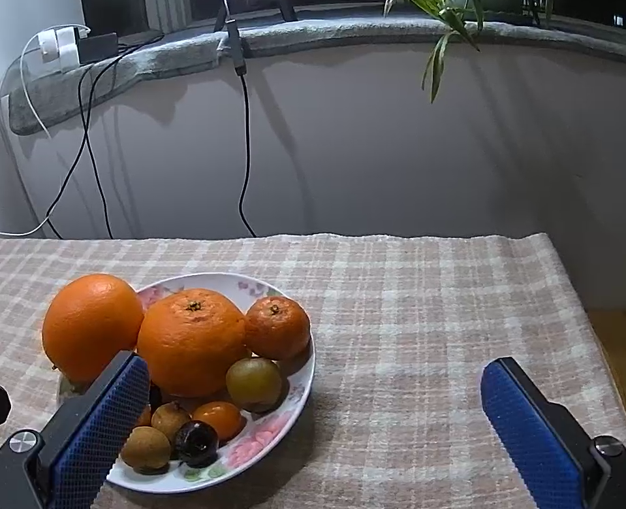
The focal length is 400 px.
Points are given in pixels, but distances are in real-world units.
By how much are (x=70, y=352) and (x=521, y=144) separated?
51.3cm

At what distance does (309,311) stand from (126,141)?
40.4 centimetres

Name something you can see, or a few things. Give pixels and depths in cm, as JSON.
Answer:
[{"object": "dark fruit", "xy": [196, 441], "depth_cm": 18.5}, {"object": "pink checked cloth", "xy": [408, 300], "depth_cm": 30.8}, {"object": "green-brown fruit", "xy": [254, 383], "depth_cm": 20.8}, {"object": "big orange", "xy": [90, 325], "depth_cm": 20.9}, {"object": "white flowered plate", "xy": [274, 428], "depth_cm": 19.7}]

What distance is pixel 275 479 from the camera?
19.6 cm

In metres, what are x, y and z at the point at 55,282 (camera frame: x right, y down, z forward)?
(-0.279, 0.032, 0.370)

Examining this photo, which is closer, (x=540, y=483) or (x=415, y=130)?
(x=540, y=483)

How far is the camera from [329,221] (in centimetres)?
55.7

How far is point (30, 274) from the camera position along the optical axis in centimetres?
38.3

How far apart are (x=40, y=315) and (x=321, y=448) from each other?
0.992ft

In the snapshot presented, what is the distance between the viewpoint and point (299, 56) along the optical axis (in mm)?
428

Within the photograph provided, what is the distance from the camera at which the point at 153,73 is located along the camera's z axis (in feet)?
1.451

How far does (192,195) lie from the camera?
564 millimetres

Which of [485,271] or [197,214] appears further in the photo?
[197,214]

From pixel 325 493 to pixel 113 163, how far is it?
55.0cm

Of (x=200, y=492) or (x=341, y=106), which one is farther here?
(x=341, y=106)

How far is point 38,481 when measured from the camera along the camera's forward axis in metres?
0.056

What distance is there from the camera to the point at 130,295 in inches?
9.36

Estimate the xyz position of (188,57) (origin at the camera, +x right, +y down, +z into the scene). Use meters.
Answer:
(-0.154, -0.242, 0.438)
